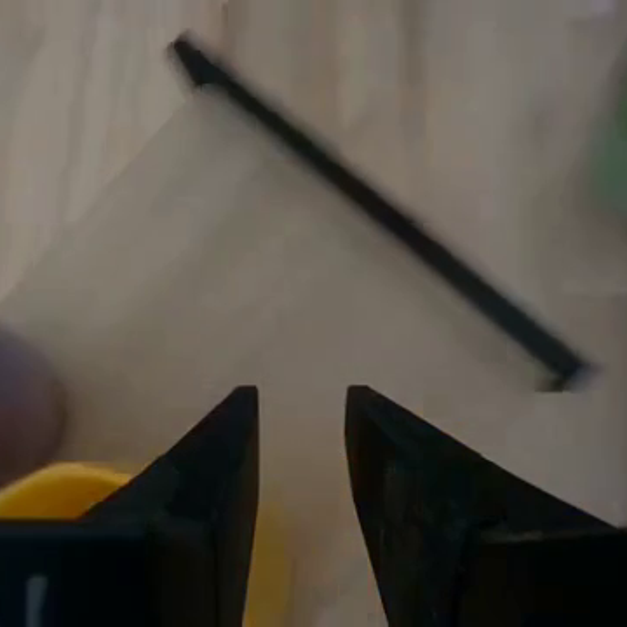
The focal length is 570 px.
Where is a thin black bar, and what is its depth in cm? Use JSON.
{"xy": [547, 349], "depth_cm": 18.6}
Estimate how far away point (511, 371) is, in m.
0.210
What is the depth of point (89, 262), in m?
0.254
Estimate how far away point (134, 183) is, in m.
0.257
